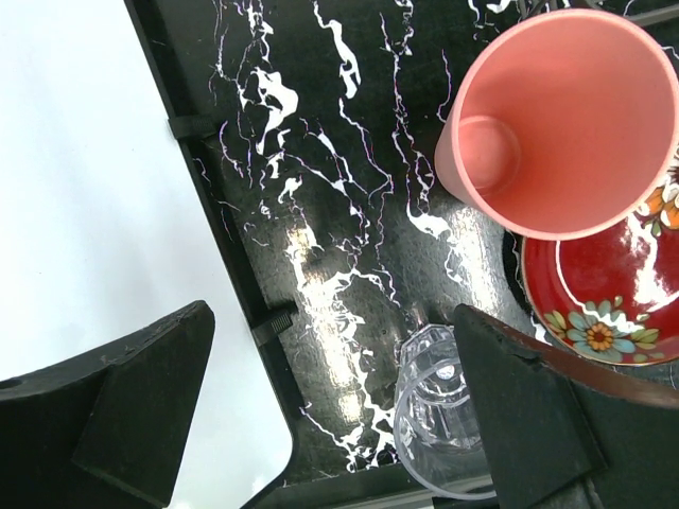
How far forward until the jaws are level with the pink cup seen at (x=559, y=137)? Measure in centimetres. Number only.
=> 11.2
Looking at the image, is the pink cup seen at (x=559, y=137) situated on the gripper's left or right?
=> right
